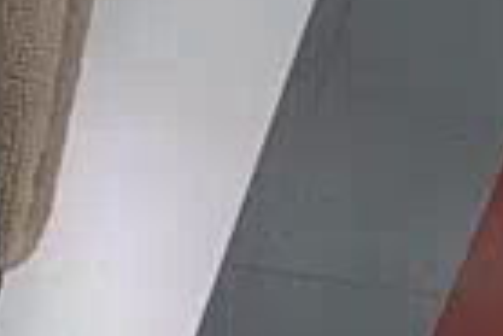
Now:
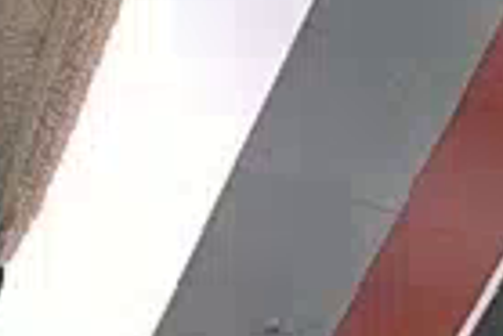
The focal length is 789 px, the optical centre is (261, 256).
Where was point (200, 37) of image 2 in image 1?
[141, 206]
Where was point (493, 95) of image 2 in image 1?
out of view
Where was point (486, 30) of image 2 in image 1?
out of view
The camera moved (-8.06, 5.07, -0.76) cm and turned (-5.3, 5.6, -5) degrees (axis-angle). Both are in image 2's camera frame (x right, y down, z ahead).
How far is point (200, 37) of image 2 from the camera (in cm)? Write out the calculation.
Match in image 1: (141, 206)
Lens distortion: small
With the camera's turn undone = (141, 206) rotated by (5.3, -5.6, 5) degrees = (67, 116)
Shift in x = 67 - 200 = -133 px
Pixels from centre = 67 - 261 = -194 px
Depth = (focal length * move right - pixels from centre * move ahead) / shift = (789 * (-8.06) - (-194) * (-0.76)) / (-133) = (-6359.34 - 147.44) / (-133) = -6506.78 / (-133) = 48.9 cm
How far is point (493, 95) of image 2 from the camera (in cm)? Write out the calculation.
Match in image 1: out of view, so can't triangulate
Depth by eye ≈ 232.6 cm
